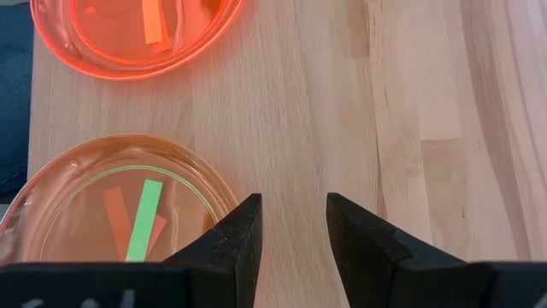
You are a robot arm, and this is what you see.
Which is the more distant of the spot at pixel 44,269 and the spot at pixel 169,19? -> The spot at pixel 169,19
Estimate the camera's range to the pale orange plate at 120,205. -> 17.0 cm
How far does the spot at pixel 14,106 lie from the point of view of this shot? -> 38.7 cm
What's the depth to the spot at pixel 290,26? -> 18.2 cm
